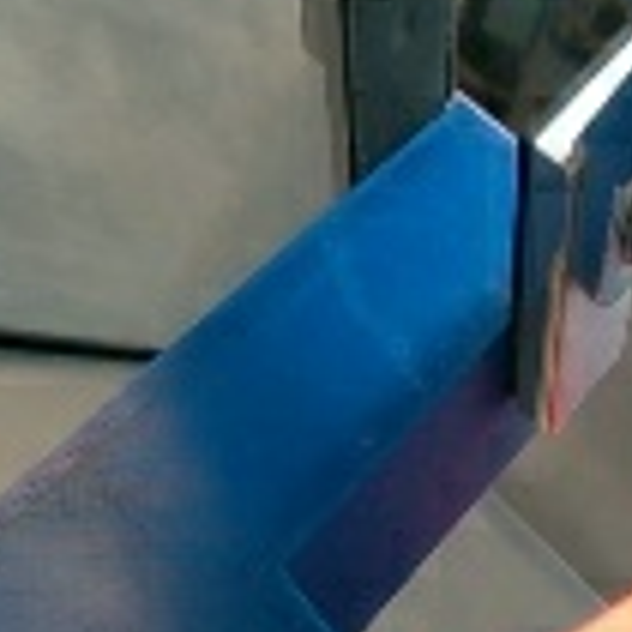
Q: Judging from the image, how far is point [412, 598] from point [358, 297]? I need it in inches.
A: 9.2 in.
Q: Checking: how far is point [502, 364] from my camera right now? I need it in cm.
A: 19.5 cm.
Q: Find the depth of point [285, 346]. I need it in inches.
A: 7.3 in.
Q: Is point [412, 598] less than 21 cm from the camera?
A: No.
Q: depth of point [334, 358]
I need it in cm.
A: 18.4 cm.
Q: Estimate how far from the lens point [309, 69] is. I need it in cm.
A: 63.0 cm.
